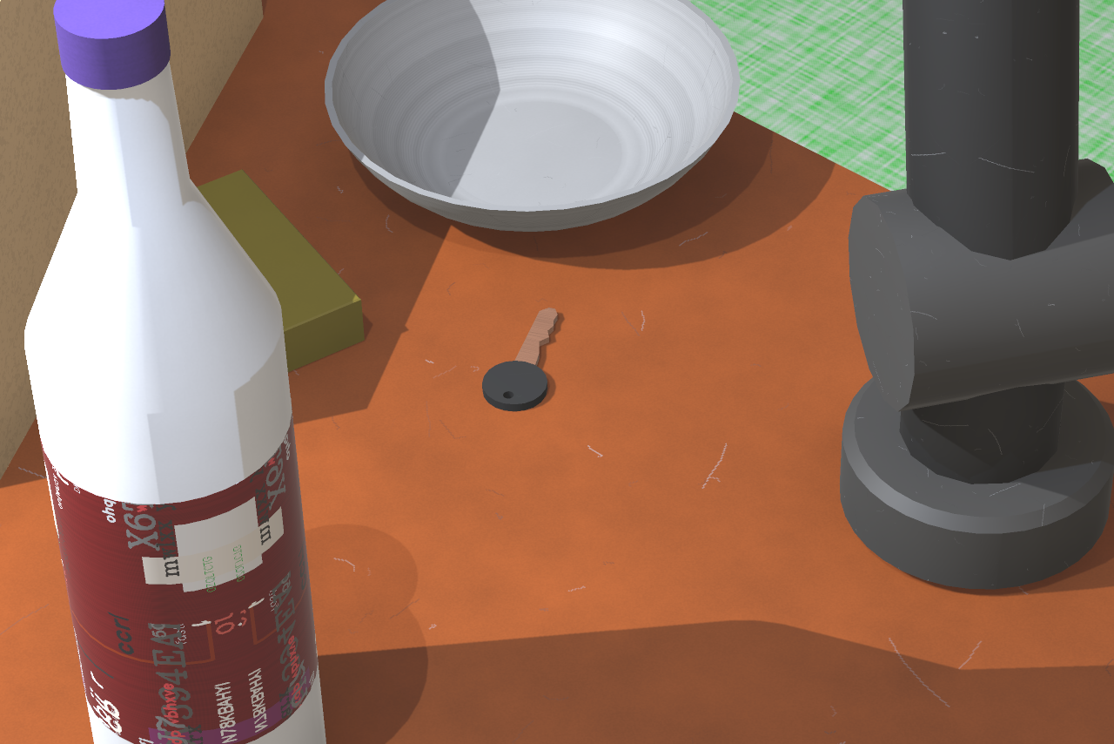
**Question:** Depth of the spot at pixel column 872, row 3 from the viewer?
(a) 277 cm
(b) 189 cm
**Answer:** a

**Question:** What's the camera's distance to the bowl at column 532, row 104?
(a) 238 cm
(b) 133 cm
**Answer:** b

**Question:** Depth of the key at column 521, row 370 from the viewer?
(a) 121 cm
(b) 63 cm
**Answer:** a

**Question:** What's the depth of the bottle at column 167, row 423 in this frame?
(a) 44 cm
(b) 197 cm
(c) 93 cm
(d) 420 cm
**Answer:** c

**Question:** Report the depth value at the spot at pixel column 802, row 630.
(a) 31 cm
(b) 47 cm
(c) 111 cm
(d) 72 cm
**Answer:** c

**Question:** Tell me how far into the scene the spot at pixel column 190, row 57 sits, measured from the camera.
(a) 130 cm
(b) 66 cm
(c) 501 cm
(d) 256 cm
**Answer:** a

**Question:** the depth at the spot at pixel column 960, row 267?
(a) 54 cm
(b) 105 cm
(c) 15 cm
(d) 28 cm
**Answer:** b

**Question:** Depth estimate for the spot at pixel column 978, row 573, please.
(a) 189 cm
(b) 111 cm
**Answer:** b

